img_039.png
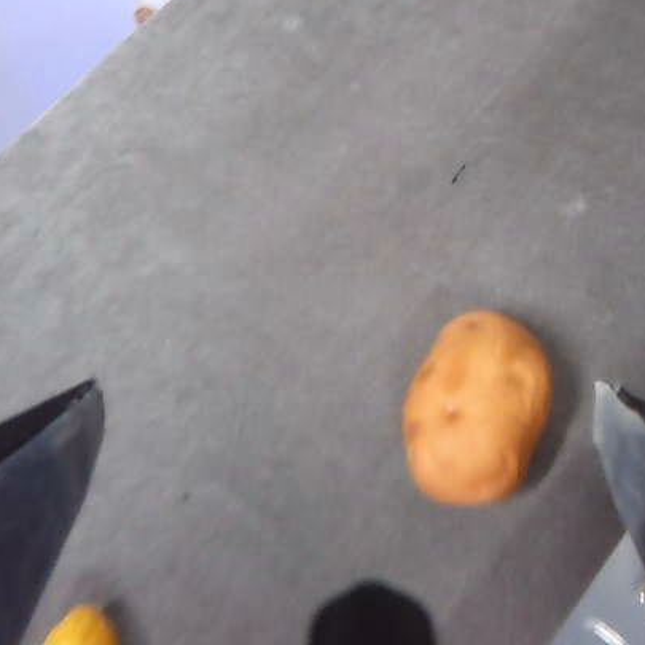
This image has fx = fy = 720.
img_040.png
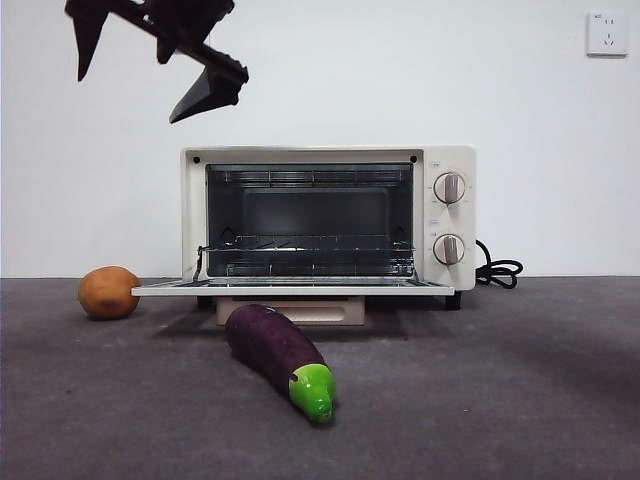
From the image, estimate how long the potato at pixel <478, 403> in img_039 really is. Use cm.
8.8 cm
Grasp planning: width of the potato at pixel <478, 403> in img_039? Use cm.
6.0 cm
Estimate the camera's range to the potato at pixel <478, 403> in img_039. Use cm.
30.8 cm
